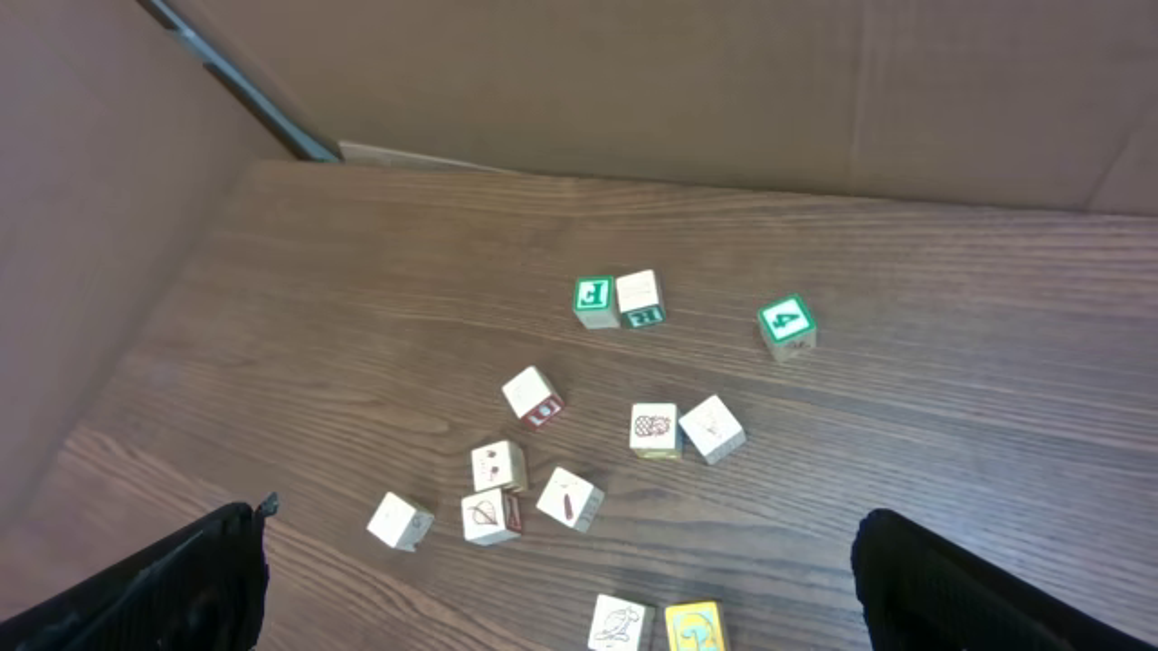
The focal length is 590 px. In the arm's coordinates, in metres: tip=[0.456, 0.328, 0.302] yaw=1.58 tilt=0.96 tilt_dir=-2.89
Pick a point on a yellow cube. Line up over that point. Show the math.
Yellow cube: at (693, 622)
Going straight down, the gripper lands at: (742, 608)
Offset right in the image ≈ -0.024 m
Offset up in the image ≈ -0.009 m
Image right, in the arm's axes = (cos(yaw), sin(yaw)) = (cos(1.58), sin(1.58)) = (-0.009, 1.000)
Image up, in the arm's axes = (-sin(yaw), cos(yaw)) = (-1.000, -0.009)
Move = offset right × image right + offset up × image up = -0.024 × (-0.009, 1.000) + (-0.009) × (-1.000, -0.009) = (0.009, -0.024) m
Goal = tip + move = (0.456, 0.328) + (0.009, -0.024) = (0.465, 0.304) m
Length of the move = √(0.009² + (-0.024)²) = 0.026 m
Lined up to begin with (within 0.02 m)? 0.026 ≥ 0.02, so no
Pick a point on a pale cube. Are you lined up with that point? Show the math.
Pale cube: at (569, 500)
Going straight down, the gripper lands at: (742, 608)
Offset right in the image ≈ -0.100 m
Offset up in the image ≈ 0.064 m
Image right, in the arm's axes = (cos(yaw), sin(yaw)) = (cos(1.58), sin(1.58)) = (-0.009, 1.000)
Image up, in the arm's axes = (-sin(yaw), cos(yaw)) = (-1.000, -0.009)
Move = offset right × image right + offset up × image up = -0.100 × (-0.009, 1.000) + 0.064 × (-1.000, -0.009) = (-0.063, -0.101) m
Goal = tip + move = (0.456, 0.328) + (-0.063, -0.101) = (0.393, 0.227) m
Length of the move = √((-0.063)² + (-0.101)²) = 0.119 m
Lined up (within 0.02 m)? 0.119 ≥ 0.02, so no
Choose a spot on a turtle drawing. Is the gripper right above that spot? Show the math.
Turtle drawing: at (621, 617)
Going straight down, the gripper lands at: (742, 608)
Offset right in the image ≈ -0.067 m
Offset up in the image ≈ -0.005 m
Image right, in the arm's axes = (cos(yaw), sin(yaw)) = (cos(1.58), sin(1.58)) = (-0.009, 1.000)
Image up, in the arm's axes = (-sin(yaw), cos(yaw)) = (-1.000, -0.009)
Move = offset right × image right + offset up × image up = -0.067 × (-0.009, 1.000) + (-0.005) × (-1.000, -0.009) = (0.006, -0.067) m
Goal = tip + move = (0.456, 0.328) + (0.006, -0.067) = (0.462, 0.261) m
Length of the move = √(0.006² + (-0.067)²) = 0.067 m
Lined up (within 0.02 m)? 0.067 ≥ 0.02, so no
